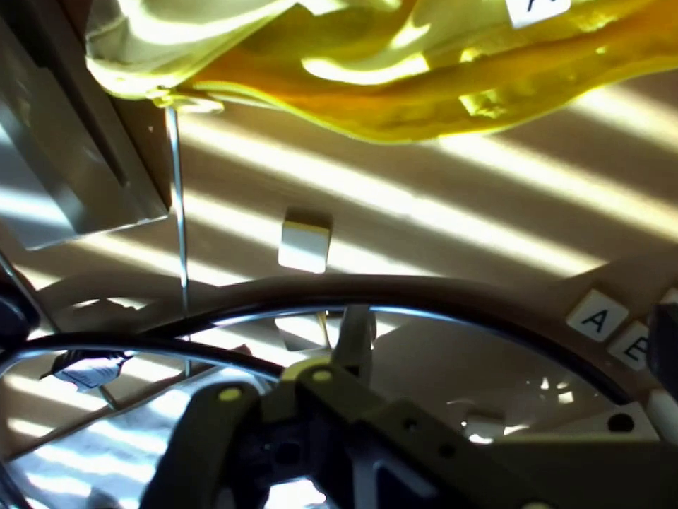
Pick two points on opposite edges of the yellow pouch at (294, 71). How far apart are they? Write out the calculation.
Actual span: about 17.2 cm
Edge pixels: (90, 71), (661, 71)
Span in the image = 661 - 90 = 571 px
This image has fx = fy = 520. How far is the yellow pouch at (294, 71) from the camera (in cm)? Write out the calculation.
Distance = focal length * actual span / span in the image = 520 * 17.2 / 571 = 15.7 cm
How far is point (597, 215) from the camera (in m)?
0.199
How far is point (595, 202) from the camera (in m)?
0.197
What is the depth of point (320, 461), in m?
0.117
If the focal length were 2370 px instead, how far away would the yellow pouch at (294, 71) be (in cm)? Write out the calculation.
Distance = focal length * actual span / span in the image = 2370 * 17.2 / 571 = 71.4 cm
